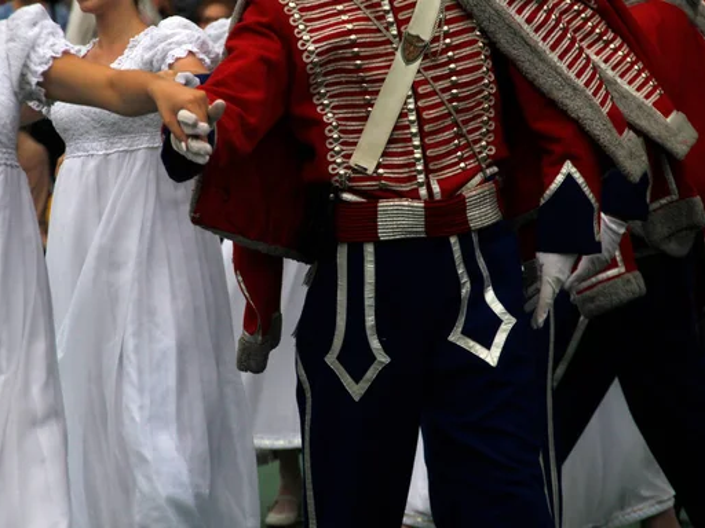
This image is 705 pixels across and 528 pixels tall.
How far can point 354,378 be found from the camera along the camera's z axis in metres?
7.55

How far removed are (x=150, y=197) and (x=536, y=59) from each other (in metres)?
3.00

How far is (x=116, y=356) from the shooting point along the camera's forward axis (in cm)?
1042

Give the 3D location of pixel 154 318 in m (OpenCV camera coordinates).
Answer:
(-0.58, 0.16, 10.49)

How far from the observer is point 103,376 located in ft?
34.4

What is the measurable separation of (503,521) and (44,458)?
1389 millimetres

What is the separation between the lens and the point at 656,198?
9039 millimetres

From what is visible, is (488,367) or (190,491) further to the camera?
(190,491)

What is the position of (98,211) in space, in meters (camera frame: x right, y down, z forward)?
(-0.77, -0.16, 10.80)

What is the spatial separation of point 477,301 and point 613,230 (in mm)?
1408

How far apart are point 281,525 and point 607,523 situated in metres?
1.17

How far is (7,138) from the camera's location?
8398 mm

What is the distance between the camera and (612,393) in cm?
1195

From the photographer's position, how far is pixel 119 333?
1046 centimetres

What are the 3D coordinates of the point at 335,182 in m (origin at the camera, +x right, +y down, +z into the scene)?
(-0.04, -0.17, 7.56)

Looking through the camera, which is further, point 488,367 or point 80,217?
point 80,217

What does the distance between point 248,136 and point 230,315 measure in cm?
359

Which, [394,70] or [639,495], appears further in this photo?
[639,495]

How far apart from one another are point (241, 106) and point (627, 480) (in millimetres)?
4628

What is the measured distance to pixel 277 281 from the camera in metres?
8.24

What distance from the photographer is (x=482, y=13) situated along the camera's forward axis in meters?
7.71
